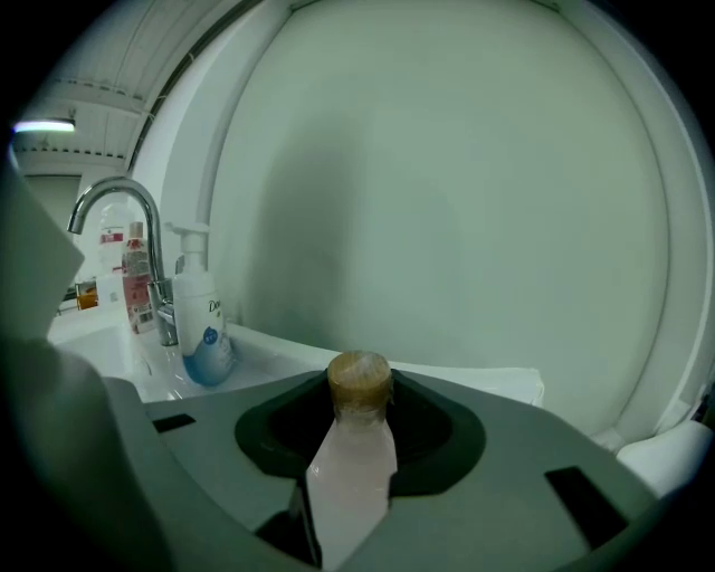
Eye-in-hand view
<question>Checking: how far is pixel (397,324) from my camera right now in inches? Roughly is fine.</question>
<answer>9</answer>
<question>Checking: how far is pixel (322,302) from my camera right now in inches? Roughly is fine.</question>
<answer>10</answer>
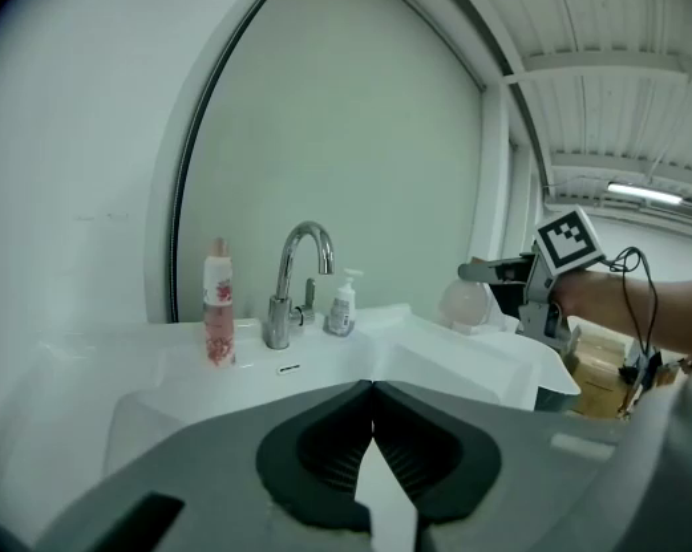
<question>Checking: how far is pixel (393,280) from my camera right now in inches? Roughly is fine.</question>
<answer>36</answer>
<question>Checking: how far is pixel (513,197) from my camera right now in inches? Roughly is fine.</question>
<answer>71</answer>
